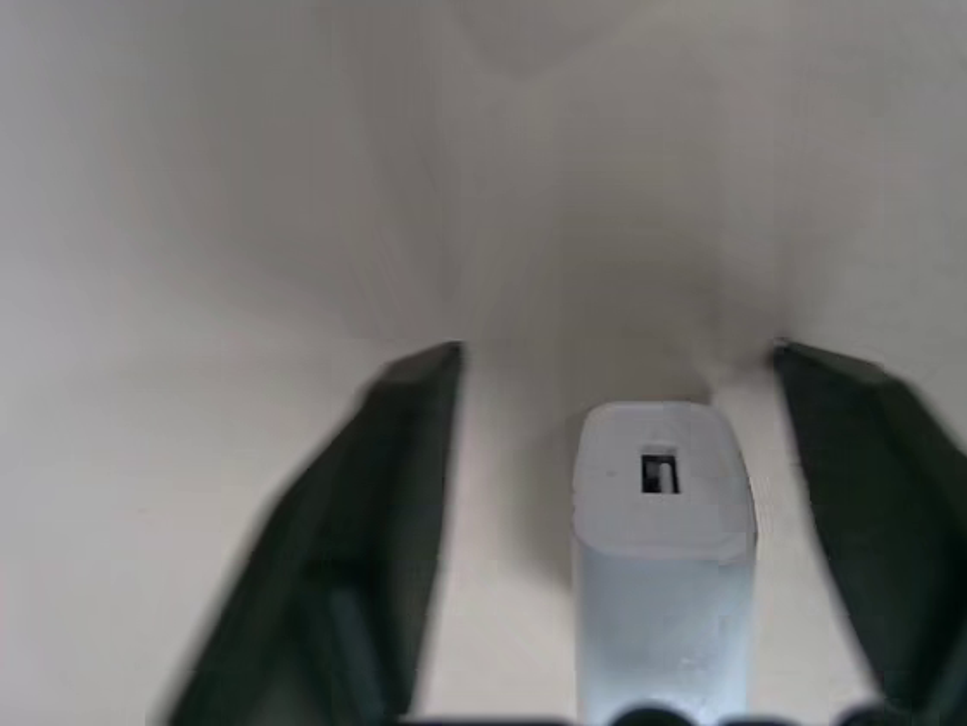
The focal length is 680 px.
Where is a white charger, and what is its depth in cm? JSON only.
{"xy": [663, 500], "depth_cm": 9.2}
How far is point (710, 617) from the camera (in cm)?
8.7
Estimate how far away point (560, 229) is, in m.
0.10
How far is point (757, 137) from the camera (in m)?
0.10
